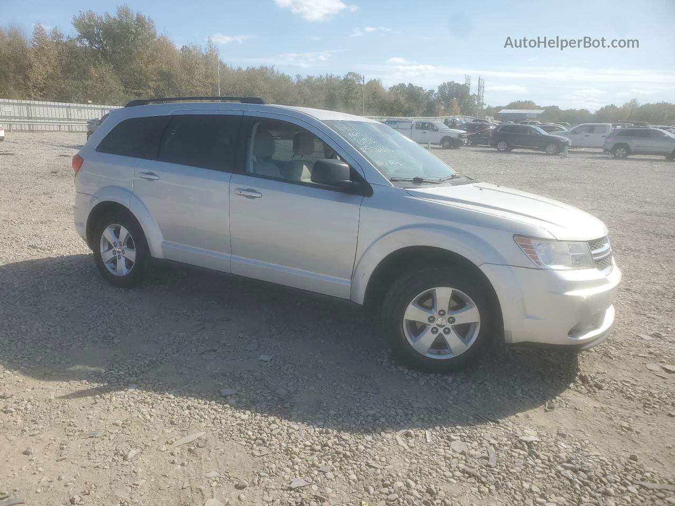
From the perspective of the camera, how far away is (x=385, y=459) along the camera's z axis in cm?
302

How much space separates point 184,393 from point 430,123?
3395 centimetres

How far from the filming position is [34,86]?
163 ft

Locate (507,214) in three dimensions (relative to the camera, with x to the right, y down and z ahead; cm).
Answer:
(118, -27, 377)

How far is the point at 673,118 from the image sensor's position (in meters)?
76.4

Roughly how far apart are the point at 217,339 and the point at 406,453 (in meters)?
2.04

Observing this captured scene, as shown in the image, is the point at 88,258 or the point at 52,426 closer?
the point at 52,426

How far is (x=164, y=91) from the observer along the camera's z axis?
186 feet

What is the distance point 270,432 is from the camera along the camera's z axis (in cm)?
323

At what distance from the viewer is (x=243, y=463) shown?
9.66ft

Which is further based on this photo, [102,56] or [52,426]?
[102,56]

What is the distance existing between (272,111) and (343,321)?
78.0 inches

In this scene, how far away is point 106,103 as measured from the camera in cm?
5131

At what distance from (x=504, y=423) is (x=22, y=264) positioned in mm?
5575

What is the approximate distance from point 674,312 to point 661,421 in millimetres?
2363

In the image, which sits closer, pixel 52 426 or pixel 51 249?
pixel 52 426

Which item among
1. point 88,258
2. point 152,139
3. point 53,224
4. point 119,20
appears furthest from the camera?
point 119,20

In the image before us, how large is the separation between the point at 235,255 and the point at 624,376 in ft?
10.6

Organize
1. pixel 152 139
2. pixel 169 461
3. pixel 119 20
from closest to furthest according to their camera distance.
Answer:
pixel 169 461 < pixel 152 139 < pixel 119 20

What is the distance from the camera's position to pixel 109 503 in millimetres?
2590

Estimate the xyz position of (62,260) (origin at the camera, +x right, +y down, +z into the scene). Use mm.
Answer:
(-3324, 86, 6555)

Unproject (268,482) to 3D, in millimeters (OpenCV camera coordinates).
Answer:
(-355, 1182, 2797)

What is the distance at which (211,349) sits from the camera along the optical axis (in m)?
4.32
